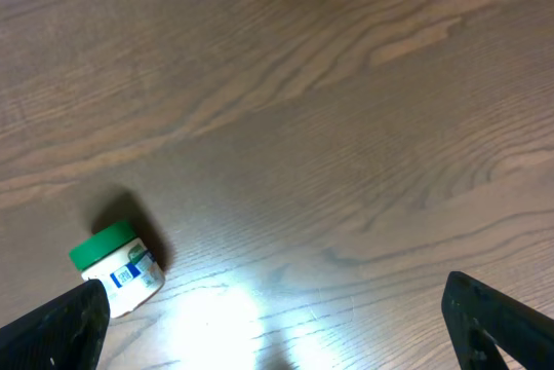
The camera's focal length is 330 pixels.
Question: Relative to the green lid, is the gripper on the right or the left in this photo?
Answer: Right

Question: Relative to the jar, is the gripper positioned on the left or the right in this image?
Answer: Right

